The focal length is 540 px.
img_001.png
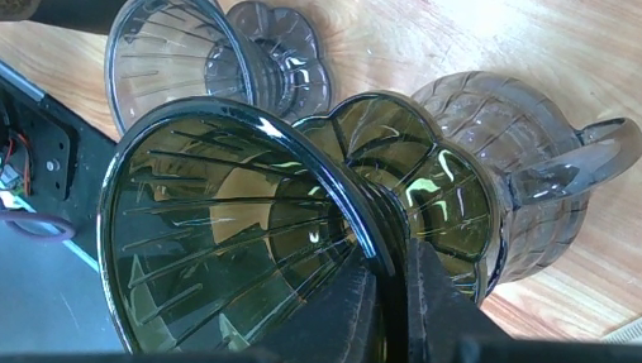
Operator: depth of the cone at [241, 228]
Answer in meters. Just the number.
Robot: 0.181
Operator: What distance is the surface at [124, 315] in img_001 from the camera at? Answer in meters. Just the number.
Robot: 0.171
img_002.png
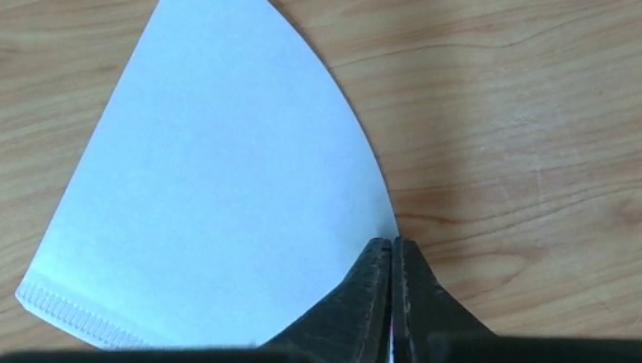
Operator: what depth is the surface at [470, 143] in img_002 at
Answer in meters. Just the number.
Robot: 0.137
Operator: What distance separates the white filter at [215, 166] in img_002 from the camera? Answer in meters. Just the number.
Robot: 0.150
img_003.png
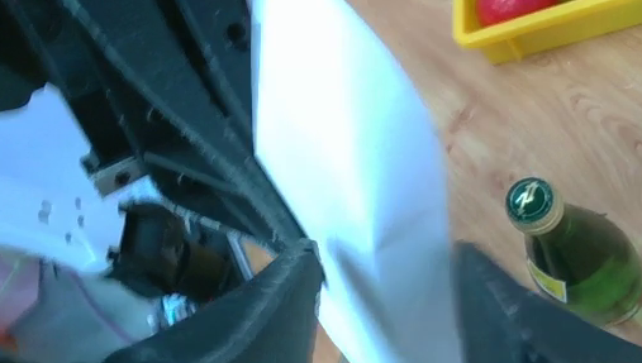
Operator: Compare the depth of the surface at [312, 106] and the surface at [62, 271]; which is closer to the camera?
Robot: surface at [312, 106]
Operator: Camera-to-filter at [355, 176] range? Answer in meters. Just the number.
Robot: 0.124
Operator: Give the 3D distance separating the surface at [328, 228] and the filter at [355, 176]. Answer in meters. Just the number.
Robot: 0.027
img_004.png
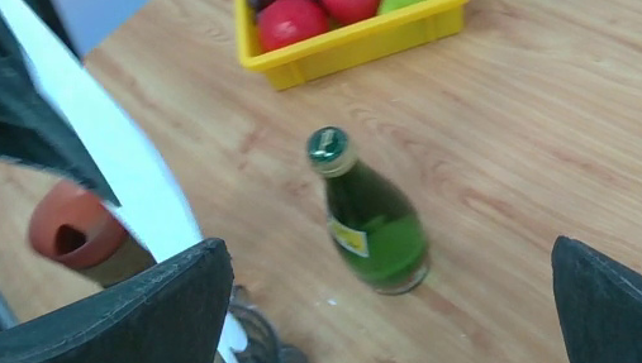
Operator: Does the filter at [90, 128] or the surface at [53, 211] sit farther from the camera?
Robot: surface at [53, 211]
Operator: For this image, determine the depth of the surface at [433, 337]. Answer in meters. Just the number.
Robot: 0.424
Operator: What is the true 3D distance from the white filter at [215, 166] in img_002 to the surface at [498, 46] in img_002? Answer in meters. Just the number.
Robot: 0.080
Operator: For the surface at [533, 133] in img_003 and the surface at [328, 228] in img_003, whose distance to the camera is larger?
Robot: surface at [533, 133] in img_003
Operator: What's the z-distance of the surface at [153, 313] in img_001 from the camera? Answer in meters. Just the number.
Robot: 0.174
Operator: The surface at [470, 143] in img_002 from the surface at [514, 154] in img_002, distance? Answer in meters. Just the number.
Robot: 0.012
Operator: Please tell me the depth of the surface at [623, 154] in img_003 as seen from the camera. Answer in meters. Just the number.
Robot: 0.424
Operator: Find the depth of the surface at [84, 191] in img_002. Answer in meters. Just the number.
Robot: 0.160
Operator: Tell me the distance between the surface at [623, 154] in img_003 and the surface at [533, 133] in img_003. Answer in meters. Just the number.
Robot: 0.084
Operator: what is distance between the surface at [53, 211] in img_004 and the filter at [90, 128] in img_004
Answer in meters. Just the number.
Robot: 0.303
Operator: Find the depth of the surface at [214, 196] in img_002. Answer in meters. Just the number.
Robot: 0.153
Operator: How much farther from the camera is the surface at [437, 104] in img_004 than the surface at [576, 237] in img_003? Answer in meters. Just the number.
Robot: 0.255
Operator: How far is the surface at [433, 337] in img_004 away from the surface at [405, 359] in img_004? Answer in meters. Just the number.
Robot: 0.028
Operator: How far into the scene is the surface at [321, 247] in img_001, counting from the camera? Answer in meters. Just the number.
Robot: 0.184
